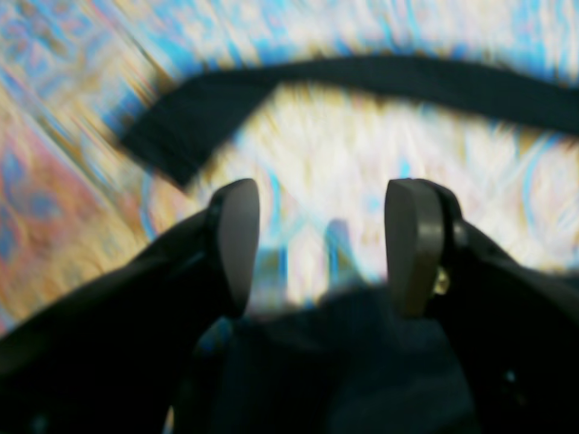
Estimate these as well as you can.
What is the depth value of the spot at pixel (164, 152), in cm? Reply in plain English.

The camera is separated from the spot at pixel (164, 152) by 22.2cm.

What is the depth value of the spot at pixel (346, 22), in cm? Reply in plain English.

The camera is separated from the spot at pixel (346, 22) by 22.2cm.

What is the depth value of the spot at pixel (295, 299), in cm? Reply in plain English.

The camera is separated from the spot at pixel (295, 299) by 20.4cm.

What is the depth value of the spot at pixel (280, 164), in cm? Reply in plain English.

The camera is separated from the spot at pixel (280, 164) by 21.5cm.

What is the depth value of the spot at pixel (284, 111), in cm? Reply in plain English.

The camera is separated from the spot at pixel (284, 111) by 21.9cm.

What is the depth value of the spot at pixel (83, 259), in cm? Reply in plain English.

The camera is separated from the spot at pixel (83, 259) by 21.8cm.

